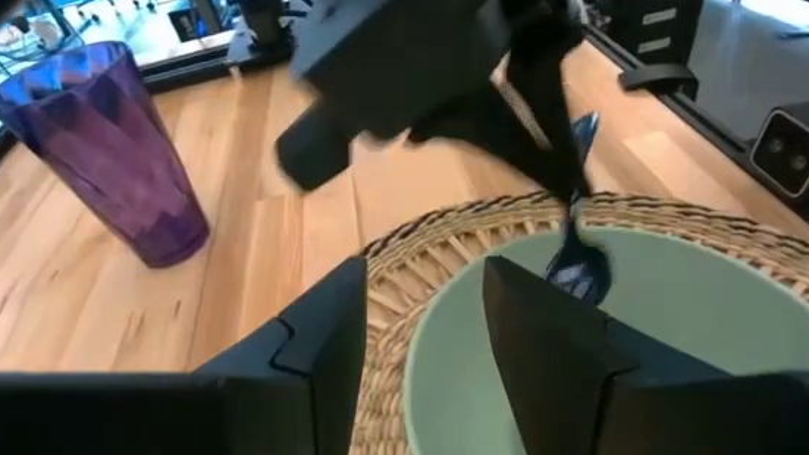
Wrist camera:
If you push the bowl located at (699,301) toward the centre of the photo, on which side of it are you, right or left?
right

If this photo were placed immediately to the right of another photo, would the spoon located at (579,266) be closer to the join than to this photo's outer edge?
no

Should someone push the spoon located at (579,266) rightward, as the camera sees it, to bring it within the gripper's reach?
no

